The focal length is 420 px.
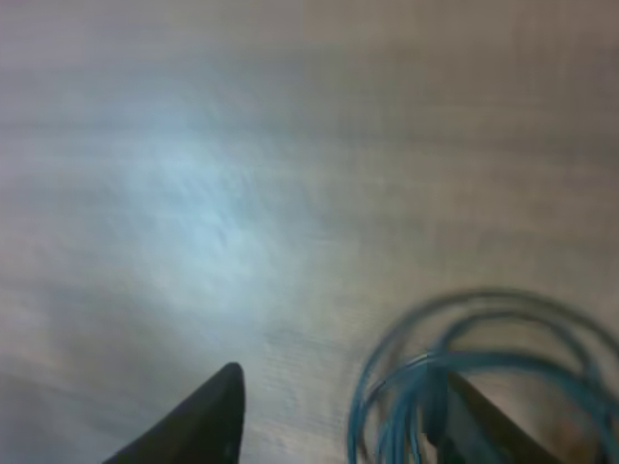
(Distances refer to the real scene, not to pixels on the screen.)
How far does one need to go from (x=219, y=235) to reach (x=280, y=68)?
0.093 metres

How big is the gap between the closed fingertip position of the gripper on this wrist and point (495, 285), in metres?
0.104

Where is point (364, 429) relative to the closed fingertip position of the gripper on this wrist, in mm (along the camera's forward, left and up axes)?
(88, -18, -53)

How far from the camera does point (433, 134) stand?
18.7 cm

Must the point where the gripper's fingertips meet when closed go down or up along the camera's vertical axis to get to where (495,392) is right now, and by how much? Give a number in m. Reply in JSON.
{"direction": "down", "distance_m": 0.031}

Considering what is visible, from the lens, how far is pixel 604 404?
150 mm

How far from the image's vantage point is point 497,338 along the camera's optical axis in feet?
0.548

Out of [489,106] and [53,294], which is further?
[53,294]

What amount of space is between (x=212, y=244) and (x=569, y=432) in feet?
0.596

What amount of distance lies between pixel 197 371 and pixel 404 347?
107 mm

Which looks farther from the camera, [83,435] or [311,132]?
[83,435]

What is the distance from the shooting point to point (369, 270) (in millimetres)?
191

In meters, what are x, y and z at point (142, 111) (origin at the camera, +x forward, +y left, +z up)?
(0.254, 0.098, 0.071)

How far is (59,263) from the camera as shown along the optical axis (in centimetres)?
26.3

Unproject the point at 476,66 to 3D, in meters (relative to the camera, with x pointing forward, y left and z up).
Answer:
(0.184, -0.076, 0.075)

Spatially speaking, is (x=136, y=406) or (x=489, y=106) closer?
(x=489, y=106)

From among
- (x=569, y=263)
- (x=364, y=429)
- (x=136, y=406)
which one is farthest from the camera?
(x=136, y=406)

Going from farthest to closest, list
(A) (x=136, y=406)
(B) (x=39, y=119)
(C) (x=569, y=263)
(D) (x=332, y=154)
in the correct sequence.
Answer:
(B) (x=39, y=119) → (A) (x=136, y=406) → (D) (x=332, y=154) → (C) (x=569, y=263)

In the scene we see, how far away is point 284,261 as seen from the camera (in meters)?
0.208

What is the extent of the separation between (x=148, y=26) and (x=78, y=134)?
80 mm

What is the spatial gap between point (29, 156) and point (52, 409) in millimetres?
160

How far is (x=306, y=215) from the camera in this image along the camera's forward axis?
0.676 feet

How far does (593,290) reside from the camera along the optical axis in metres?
0.156

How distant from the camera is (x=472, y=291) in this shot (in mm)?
173

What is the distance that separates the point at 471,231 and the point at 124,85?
0.723 feet

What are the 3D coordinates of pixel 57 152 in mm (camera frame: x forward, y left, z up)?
(276, 159, 50)

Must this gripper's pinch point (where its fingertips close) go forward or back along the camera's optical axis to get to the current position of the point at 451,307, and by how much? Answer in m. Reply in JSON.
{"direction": "forward", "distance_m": 0.081}
